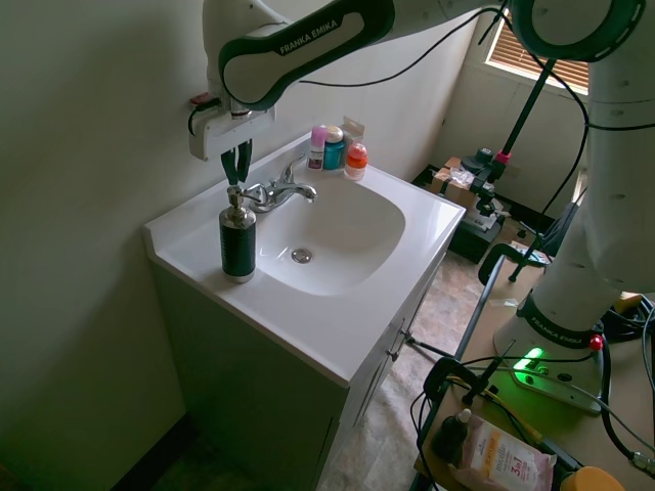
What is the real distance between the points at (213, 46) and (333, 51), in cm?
22.8
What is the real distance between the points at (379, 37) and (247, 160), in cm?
40.2
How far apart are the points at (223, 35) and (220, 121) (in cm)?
13.8
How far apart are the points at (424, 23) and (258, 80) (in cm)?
22.9
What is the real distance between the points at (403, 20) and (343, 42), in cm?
7.9
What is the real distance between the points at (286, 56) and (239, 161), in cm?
33.6
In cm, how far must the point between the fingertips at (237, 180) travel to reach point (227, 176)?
3.1
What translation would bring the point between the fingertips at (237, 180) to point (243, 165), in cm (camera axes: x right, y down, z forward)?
1.4, -2.9, -1.6
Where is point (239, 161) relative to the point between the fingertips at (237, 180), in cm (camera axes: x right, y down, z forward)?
0.8, -3.7, -1.8
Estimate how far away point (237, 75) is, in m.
0.558
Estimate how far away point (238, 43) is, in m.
0.550
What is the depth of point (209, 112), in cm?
69.6
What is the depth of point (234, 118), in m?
0.735
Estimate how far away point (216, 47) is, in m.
0.636
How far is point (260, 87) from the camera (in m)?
0.564
